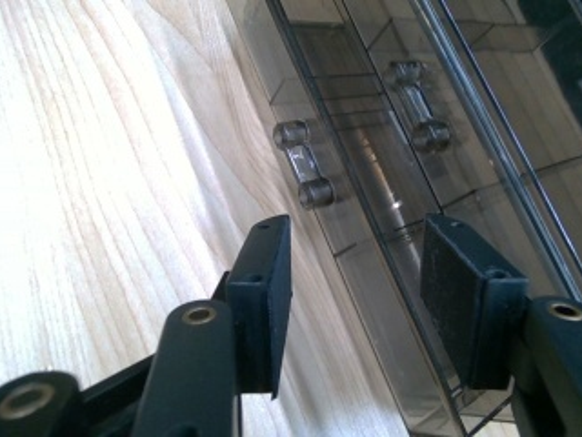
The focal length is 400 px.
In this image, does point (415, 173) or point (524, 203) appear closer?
point (524, 203)

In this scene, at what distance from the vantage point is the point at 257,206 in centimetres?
19.6

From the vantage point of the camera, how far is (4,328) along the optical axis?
0.468ft

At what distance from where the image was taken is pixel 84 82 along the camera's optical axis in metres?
0.18

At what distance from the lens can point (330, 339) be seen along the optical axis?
7.30 inches

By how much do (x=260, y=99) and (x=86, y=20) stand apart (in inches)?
3.51

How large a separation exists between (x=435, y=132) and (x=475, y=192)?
2.5 centimetres

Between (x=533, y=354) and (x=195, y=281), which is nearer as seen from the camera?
(x=533, y=354)

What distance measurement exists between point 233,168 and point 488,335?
0.492 ft

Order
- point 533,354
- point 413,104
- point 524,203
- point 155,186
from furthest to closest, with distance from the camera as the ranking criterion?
1. point 155,186
2. point 413,104
3. point 524,203
4. point 533,354

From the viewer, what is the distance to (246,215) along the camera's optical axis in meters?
0.19

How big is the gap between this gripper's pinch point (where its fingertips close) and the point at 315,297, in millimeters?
85

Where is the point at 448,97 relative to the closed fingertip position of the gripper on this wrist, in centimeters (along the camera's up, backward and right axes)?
(4.8, -2.0, 3.6)

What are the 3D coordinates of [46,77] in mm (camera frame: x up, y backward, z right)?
(61, -179, -105)

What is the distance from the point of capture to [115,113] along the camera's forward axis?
7.29 inches

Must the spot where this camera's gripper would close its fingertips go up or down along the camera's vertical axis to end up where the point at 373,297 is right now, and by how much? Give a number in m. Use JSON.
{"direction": "down", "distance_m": 0.031}

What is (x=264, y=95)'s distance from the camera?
0.726 ft

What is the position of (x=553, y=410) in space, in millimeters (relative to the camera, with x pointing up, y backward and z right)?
(-30, -59, 42)

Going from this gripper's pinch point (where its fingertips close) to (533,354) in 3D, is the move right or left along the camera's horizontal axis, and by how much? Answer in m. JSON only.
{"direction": "right", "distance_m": 0.022}

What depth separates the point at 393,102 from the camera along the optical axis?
14.6 centimetres

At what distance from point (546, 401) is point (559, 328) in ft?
0.04

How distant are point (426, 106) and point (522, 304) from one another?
8.9 cm

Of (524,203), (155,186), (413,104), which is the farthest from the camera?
(155,186)

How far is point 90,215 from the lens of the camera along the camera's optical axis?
166 millimetres

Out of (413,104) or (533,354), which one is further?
(413,104)

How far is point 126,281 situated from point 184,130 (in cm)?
7.6

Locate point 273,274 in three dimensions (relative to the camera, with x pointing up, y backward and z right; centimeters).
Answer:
(-1.1, -7.8, -0.3)
